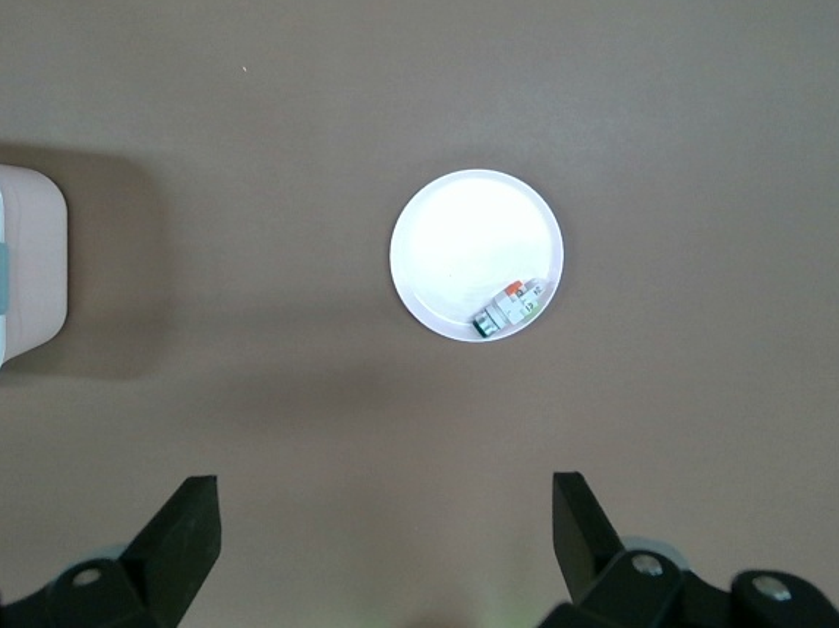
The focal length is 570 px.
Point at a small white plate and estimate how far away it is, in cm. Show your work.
Pixel: (476, 232)
Opposite edges: (390, 256), (562, 256)
Size in the image = 562 − 390 = 172 px
Physical size ≈ 18.5 cm
Distance = focal length × physical size ÷ size in the image = 570 × 18.5 ÷ 172 = 61.3 cm
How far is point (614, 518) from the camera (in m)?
0.656
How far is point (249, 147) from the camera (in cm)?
61.8
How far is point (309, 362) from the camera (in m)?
0.646
